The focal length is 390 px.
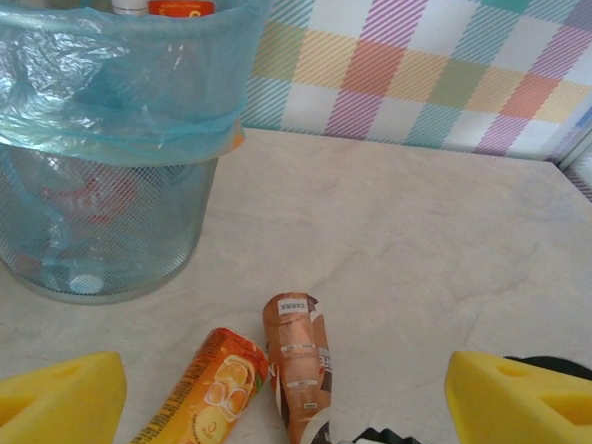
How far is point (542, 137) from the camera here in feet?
2.872

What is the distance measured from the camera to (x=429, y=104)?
0.744m

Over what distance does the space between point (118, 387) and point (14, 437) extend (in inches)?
1.35

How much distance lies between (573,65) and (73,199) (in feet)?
2.872

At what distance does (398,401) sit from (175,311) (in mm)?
244

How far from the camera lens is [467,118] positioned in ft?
2.590

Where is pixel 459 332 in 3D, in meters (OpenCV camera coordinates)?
(0.199, 0.135, 0.482)

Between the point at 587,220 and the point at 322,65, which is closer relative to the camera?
the point at 322,65

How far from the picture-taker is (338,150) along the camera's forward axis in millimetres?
689

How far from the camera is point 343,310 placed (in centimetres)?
45.6

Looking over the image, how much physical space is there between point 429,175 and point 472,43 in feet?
0.755

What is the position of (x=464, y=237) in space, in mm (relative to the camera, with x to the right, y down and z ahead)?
(261, 24, 615)

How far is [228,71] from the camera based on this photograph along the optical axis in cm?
25.1

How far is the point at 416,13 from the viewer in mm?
612

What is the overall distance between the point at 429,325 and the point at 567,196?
54.1cm

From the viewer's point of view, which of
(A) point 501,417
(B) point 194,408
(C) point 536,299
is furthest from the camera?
(C) point 536,299

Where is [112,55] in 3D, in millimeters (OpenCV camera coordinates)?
(-89, -81, 186)

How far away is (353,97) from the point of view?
698mm

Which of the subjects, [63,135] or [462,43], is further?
[462,43]

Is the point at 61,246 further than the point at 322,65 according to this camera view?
No

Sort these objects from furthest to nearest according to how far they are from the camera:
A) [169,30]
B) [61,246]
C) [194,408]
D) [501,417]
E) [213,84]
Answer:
[61,246], [194,408], [213,84], [169,30], [501,417]

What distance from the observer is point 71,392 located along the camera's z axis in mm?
70

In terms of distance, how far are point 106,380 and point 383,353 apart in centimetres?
39.0
